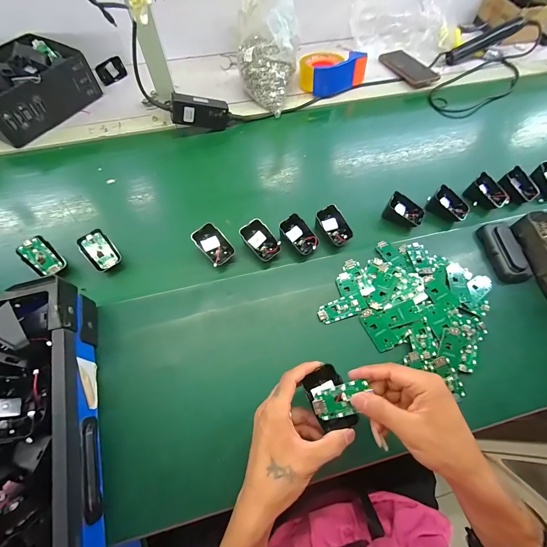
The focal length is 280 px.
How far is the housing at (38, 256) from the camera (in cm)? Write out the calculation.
Edges: (25, 240), (58, 274)
Real size ≈ 7.4 cm
Size in pixels = √((58 − 25)² + (274 − 240)²) = 47 px
Depth = focal length × real size / size in pixels = 280 × 7.4 / 47 = 44.1 cm
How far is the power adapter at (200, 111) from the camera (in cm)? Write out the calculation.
Edges: (171, 107), (229, 117)
Real size ≈ 12.3 cm
Size in pixels = √((229 − 171)² + (117 − 107)²) = 59 px
Depth = focal length × real size / size in pixels = 280 × 12.3 / 59 = 58.4 cm
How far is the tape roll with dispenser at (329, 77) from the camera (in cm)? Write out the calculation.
Edges: (299, 74), (364, 74)
Real size ≈ 15.8 cm
Size in pixels = 364 − 299 = 65 px
Depth = focal length × real size / size in pixels = 280 × 15.8 / 65 = 68.1 cm
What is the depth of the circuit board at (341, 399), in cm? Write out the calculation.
Edges: (312, 396), (371, 389)
Real size ≈ 6.3 cm
Size in pixels = √((371 − 312)² + (396 − 389)²) = 59 px
Depth = focal length × real size / size in pixels = 280 × 6.3 / 59 = 29.9 cm
